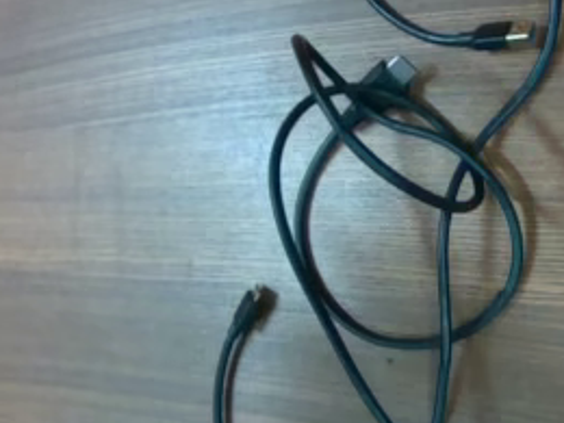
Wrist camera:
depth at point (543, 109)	34.0cm.
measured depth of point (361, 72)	40.2cm.
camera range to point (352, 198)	40.0cm.
